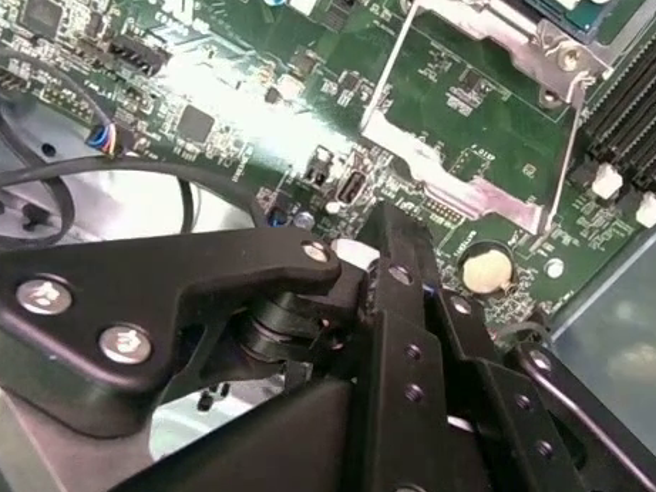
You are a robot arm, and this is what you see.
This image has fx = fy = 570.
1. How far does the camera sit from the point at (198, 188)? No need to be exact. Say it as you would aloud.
twenty-four centimetres
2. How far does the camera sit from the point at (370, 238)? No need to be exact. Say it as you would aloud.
sixteen centimetres
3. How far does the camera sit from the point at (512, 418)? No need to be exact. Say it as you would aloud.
nine centimetres
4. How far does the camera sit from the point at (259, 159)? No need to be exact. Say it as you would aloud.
twenty-one centimetres
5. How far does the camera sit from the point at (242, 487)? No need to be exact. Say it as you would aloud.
seven centimetres
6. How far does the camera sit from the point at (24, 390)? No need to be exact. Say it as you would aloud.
seven centimetres
